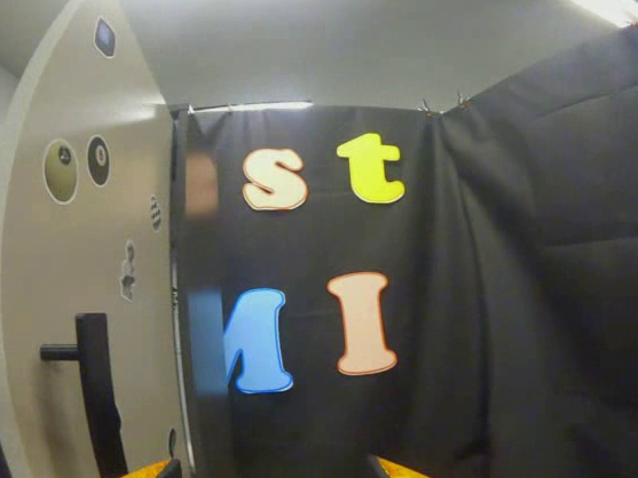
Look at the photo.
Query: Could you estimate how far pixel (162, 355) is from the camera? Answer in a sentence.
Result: Relative to the camera, pixel (162, 355) sits at a depth of 15.0 inches.
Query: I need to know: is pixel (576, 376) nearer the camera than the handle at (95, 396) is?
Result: No
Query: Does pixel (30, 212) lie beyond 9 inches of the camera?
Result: No
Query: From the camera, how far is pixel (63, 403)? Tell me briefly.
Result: By my estimate, pixel (63, 403) is 6.3 inches from the camera.
